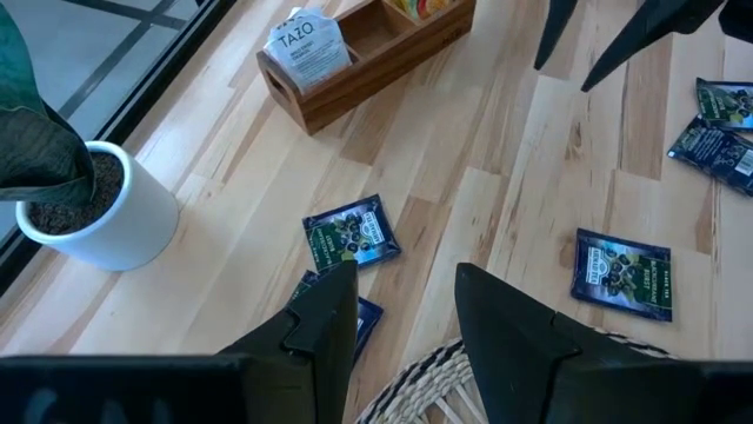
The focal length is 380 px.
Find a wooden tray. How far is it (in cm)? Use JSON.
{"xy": [327, 100], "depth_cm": 39.2}
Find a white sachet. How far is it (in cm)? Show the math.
Position in the image: (304, 46)
Edges: (285, 70), (336, 23)
Size in the image = sqrt((336 - 285)^2 + (70 - 23)^2) = 69 px
Physical size ≈ 6.9 cm
Distance from the camera = focal length * physical size / size in the image = 380 * 6.9 / 69 = 38.0 cm
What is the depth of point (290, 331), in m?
0.064
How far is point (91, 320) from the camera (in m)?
0.333
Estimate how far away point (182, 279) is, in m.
0.345
